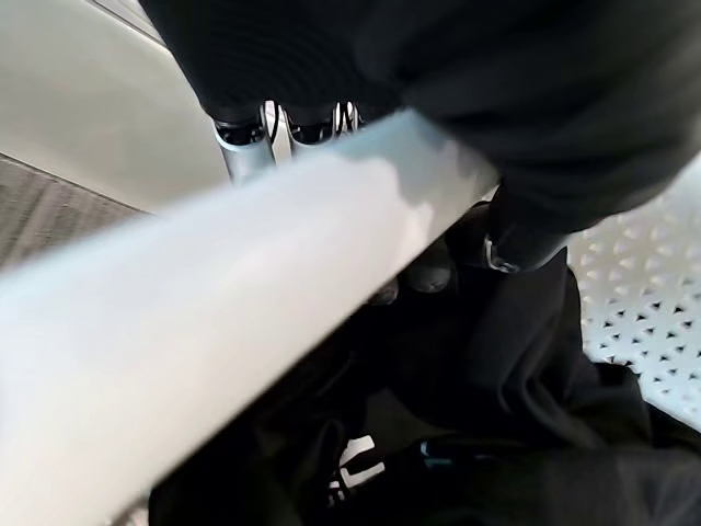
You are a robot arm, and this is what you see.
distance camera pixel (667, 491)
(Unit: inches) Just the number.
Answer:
5.3
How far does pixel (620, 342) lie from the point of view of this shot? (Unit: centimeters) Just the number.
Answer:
18.6
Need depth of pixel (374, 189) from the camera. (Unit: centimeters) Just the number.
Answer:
6.3
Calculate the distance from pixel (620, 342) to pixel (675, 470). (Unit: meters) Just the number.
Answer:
0.065
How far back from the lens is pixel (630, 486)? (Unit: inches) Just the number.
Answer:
4.9
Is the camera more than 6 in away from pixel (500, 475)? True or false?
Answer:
False
